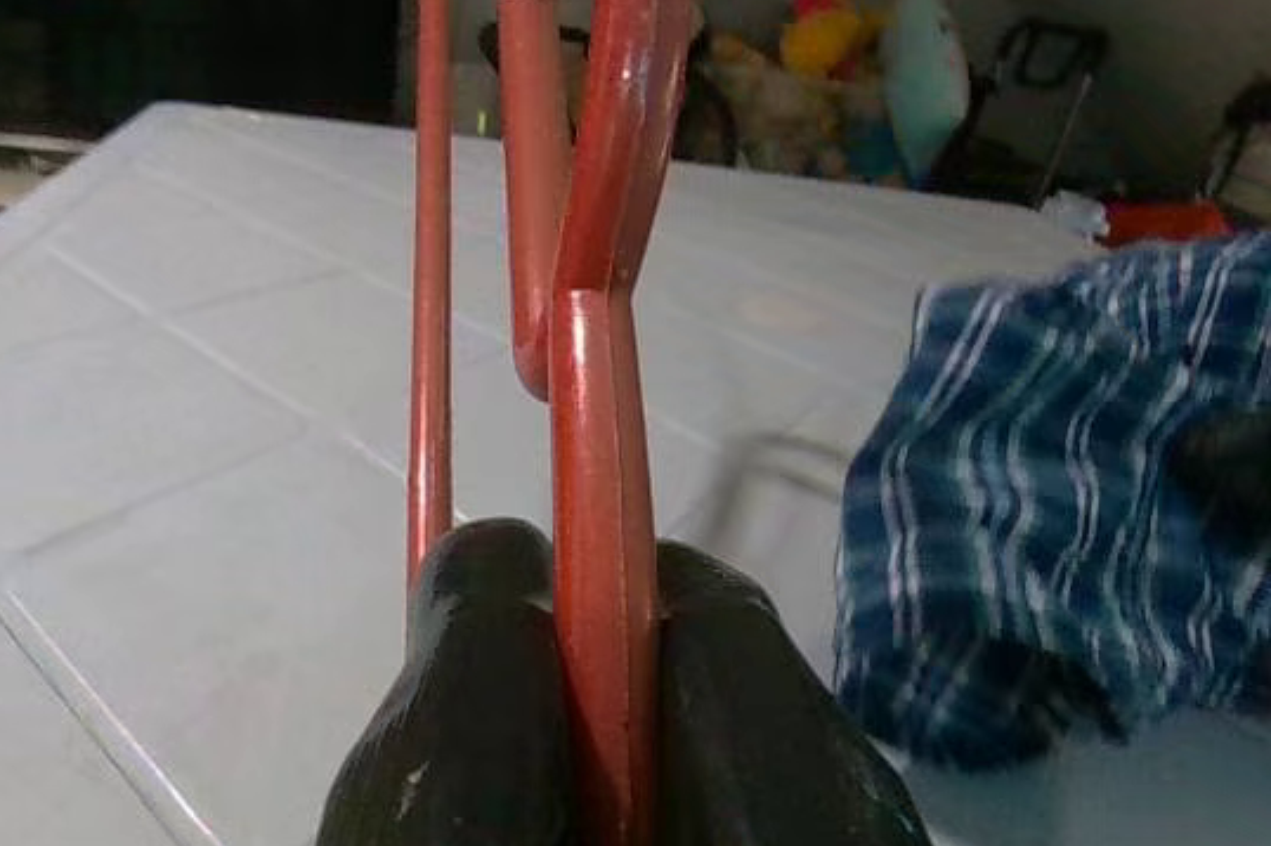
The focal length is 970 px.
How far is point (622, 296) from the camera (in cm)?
8.9
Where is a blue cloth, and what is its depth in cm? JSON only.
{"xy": [1038, 584], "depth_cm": 20.8}
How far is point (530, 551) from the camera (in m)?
0.085
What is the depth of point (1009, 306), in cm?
23.2
